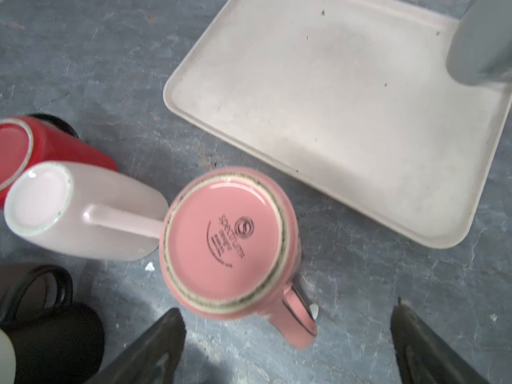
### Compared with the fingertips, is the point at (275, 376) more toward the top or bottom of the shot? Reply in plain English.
The point at (275, 376) is closer to the bottom edge than the fingertips.

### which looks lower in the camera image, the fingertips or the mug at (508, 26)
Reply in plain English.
In the camera image, the fingertips appear lower than the mug at (508, 26).

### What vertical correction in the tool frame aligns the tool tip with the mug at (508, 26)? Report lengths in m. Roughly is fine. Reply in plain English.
In the gripper frame, the vertical correction needed to align with the mug at (508, 26) is 0.12 m up.

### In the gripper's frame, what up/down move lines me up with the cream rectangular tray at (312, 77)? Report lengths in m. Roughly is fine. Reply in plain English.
The up/down offset of the cream rectangular tray at (312, 77) from the tool axis, in the end effector's frame, is 0.07 m up.

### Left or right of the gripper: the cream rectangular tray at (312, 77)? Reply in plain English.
With respect to the fingers, the cream rectangular tray is located on the right.

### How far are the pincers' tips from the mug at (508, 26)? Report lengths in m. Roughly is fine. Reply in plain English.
The gap from the gripper tips to the mug at (508, 26) is around 0.29 m.

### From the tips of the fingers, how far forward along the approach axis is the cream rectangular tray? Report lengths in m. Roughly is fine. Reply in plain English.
The remaining forward travel before the fingers are even with the cream rectangular tray is 0.27 m.

